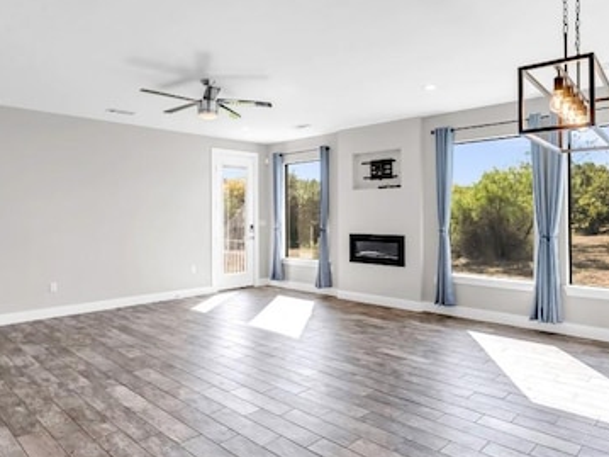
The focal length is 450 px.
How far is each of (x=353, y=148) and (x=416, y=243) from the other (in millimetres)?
1935

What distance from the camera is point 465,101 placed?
541 centimetres

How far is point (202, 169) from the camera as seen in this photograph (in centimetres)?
803

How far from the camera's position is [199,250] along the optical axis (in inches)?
317

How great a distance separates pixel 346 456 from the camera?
2.66 meters

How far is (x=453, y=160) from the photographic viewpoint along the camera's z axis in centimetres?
611

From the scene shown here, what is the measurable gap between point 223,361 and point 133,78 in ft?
9.76

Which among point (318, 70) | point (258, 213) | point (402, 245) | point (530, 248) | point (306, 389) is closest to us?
point (306, 389)

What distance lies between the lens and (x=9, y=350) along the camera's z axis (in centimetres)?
500

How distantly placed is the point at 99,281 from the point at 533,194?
6.13 meters

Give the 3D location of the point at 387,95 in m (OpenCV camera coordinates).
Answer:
(1.02, -1.59, 5.25)

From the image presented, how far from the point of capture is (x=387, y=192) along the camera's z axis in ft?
22.6

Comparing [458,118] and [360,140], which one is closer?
[458,118]

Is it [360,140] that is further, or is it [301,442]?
[360,140]

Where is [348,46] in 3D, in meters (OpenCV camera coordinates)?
(0.39, -1.53, 3.70)

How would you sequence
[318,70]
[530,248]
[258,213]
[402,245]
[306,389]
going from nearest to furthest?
[306,389]
[318,70]
[530,248]
[402,245]
[258,213]

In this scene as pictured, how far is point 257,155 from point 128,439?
6451 mm

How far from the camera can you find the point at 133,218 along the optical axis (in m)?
7.23

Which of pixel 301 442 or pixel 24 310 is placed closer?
pixel 301 442

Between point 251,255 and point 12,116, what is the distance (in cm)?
434

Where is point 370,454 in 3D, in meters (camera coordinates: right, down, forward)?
(0.41, 1.33, 2.66)

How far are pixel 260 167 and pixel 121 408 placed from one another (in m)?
6.03

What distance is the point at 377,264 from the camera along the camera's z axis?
23.1ft
